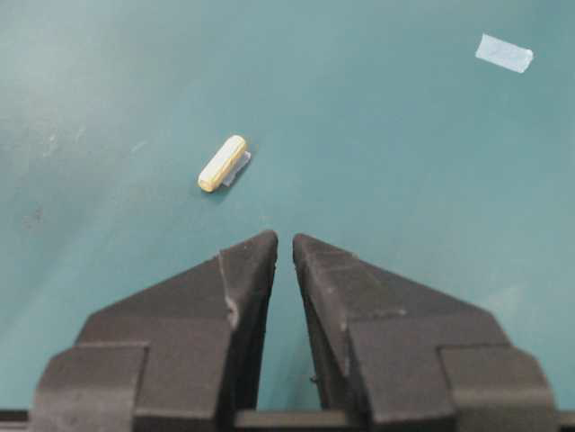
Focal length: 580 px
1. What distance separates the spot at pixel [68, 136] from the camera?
24.5 cm
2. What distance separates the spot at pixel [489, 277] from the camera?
23.8 cm
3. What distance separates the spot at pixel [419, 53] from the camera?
29.9 cm
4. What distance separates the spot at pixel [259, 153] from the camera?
25.5 cm
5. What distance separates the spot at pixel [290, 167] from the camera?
25.3 cm
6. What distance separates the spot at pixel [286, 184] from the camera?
24.8 cm
